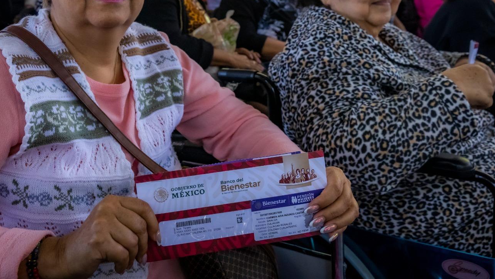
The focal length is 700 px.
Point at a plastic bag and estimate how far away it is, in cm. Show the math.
Position in the image: (220, 33)
Opposite edges: (191, 34), (239, 31)
Apparent span = sqrt((239 - 191)**2 + (34 - 31)**2) = 48 px
Physical span ~ 20.0 cm
Distance from the camera = focal length * physical span / apparent span = 700 * 20.0 / 48 = 291.7 cm
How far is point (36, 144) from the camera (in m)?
1.544
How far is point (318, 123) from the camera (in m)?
1.903
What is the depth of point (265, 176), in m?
1.470
